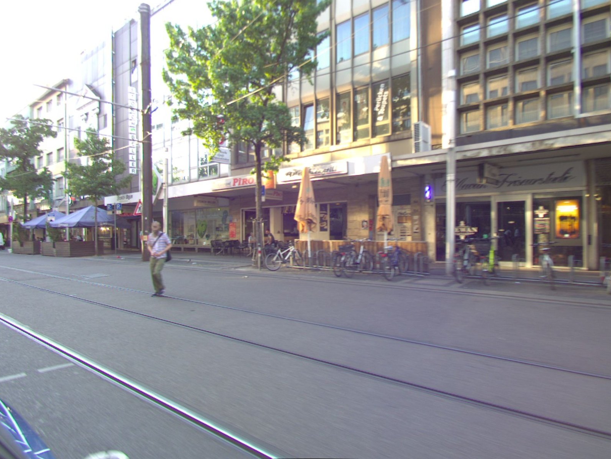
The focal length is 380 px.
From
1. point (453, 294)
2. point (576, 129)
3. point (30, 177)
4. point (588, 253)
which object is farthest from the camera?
point (30, 177)

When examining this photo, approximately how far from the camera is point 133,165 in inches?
1148

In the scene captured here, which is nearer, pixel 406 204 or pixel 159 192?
pixel 406 204

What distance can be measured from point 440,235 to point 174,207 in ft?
61.7

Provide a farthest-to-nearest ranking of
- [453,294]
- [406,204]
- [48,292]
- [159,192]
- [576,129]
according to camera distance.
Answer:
[159,192]
[406,204]
[48,292]
[576,129]
[453,294]

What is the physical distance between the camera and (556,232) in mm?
11936

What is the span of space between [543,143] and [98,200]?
2523 cm

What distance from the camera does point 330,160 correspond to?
1736 centimetres

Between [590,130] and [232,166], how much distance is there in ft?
56.0

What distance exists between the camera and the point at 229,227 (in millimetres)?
24171

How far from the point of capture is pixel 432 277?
10.8 meters

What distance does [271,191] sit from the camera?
18.3 meters

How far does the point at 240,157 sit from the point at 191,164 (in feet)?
14.8

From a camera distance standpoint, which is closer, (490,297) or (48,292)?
(490,297)

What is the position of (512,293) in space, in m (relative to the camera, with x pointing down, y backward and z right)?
(1.35, -8.13, 4.46)

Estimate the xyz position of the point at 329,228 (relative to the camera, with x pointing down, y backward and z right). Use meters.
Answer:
(-0.02, -18.13, 1.16)

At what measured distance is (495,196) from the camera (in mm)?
13052

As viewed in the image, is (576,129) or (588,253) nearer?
(576,129)

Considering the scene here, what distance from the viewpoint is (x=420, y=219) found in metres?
14.8

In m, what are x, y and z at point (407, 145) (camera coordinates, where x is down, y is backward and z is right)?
(-3.20, -14.97, 4.03)

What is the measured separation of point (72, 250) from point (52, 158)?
24598mm

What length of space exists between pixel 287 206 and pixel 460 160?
31.8 feet

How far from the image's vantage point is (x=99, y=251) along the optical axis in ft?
86.2
